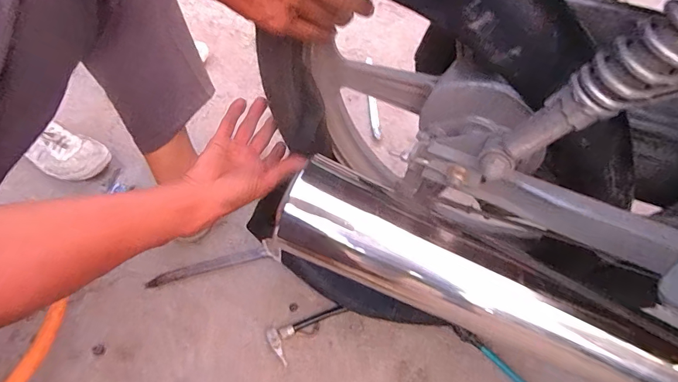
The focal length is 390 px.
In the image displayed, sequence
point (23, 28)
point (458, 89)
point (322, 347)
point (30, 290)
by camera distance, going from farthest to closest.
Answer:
1. point (322, 347)
2. point (23, 28)
3. point (458, 89)
4. point (30, 290)

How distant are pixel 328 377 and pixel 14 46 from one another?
0.561 metres

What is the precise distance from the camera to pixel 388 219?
32.0 cm

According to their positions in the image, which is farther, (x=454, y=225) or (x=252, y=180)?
(x=252, y=180)

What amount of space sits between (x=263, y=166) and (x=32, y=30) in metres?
0.295

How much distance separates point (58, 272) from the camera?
314 mm

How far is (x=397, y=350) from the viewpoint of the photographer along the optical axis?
584mm

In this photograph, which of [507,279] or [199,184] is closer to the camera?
[507,279]

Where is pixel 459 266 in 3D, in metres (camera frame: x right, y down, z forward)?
(0.097, 0.061, 0.317)

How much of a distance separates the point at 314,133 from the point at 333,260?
235mm

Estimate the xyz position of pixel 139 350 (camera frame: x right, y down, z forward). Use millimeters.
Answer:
(-297, 237, 584)

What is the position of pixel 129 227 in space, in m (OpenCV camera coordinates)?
(-0.197, 0.034, 0.367)

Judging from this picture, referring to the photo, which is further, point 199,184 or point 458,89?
point 199,184

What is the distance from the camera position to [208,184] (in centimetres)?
44.8

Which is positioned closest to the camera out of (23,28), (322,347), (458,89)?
(458,89)

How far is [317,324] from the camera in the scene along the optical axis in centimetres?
60.6

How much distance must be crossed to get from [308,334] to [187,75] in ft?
1.441

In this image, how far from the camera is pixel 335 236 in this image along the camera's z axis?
12.59 inches

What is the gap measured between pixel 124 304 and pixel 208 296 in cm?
13.0

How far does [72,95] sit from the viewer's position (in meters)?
0.917

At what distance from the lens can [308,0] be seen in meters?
0.363

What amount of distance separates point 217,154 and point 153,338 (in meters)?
0.321

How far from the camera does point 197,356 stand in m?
0.581
